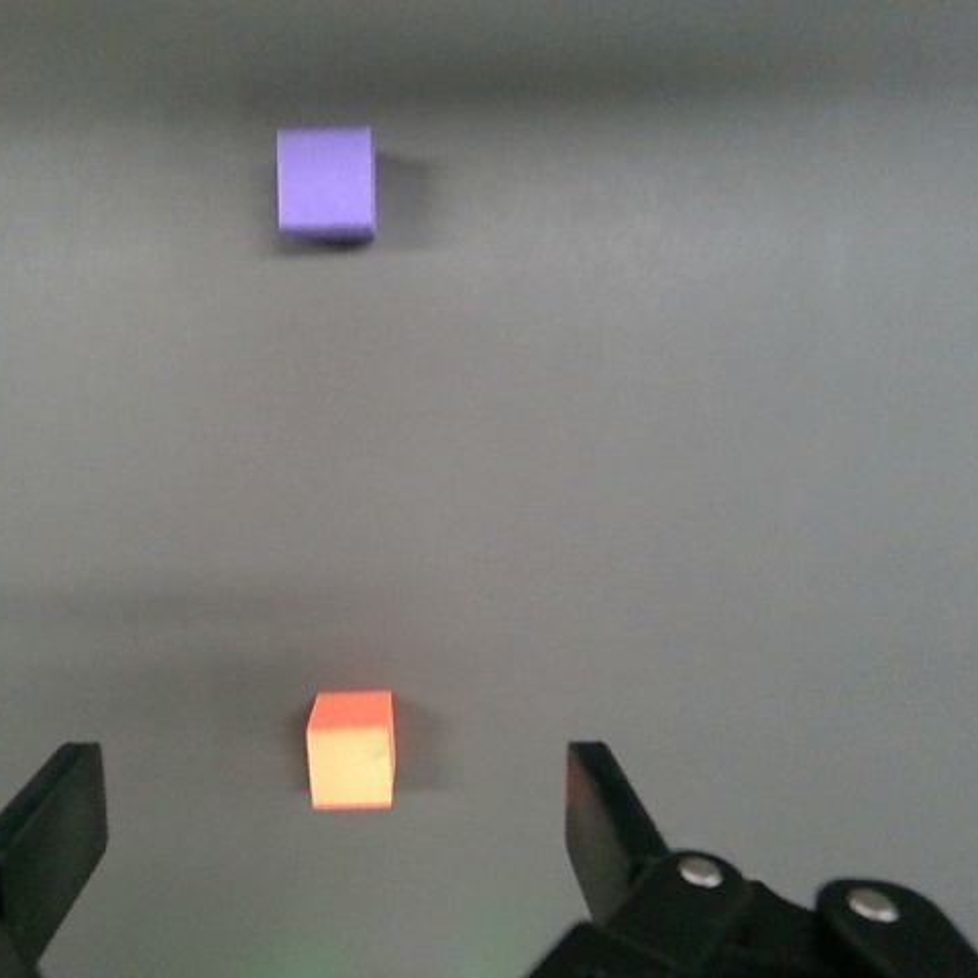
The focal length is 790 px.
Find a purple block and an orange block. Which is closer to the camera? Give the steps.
Purple block: at (322, 164), depth ~ 51.1 cm
Orange block: at (351, 724), depth ~ 58.6 cm
Compare the depths: 51.1 < 58.6
Answer: purple block
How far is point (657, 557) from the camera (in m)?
0.60
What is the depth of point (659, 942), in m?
0.09
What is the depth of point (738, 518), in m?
0.59
